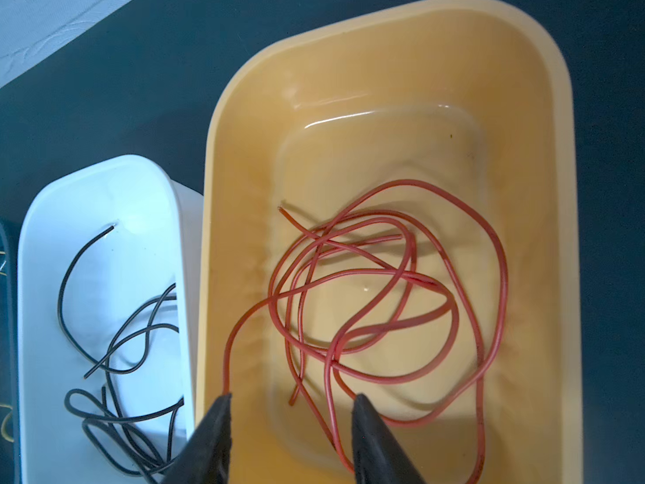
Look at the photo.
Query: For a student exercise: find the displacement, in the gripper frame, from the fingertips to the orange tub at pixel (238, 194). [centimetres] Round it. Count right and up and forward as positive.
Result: -3, +3, +11
